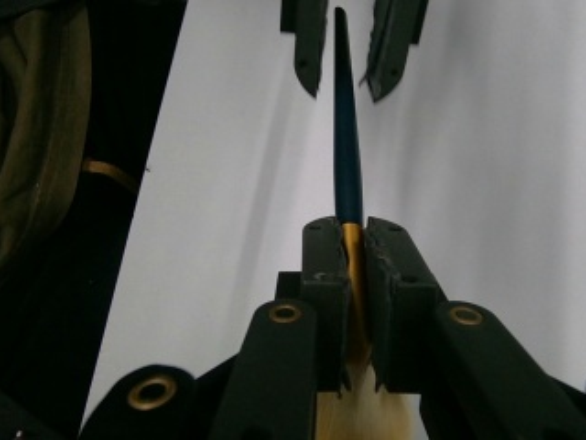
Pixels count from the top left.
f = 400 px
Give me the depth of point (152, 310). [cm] approximately 19.5 cm
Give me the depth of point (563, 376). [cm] approximately 18.1 cm
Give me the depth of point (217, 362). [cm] approximately 18.9 cm
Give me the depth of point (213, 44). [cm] approximately 22.4 cm
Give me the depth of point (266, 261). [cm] approximately 19.8 cm
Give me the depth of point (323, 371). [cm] approximately 7.6 cm
